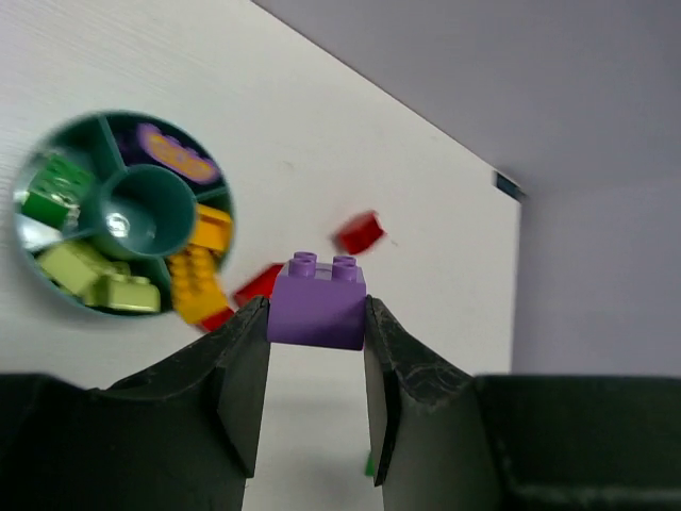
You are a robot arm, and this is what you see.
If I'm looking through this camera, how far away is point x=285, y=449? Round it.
19in.
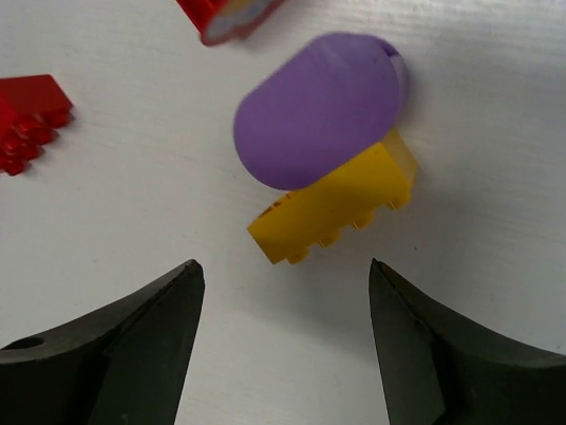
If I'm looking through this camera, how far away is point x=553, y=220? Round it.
6in.
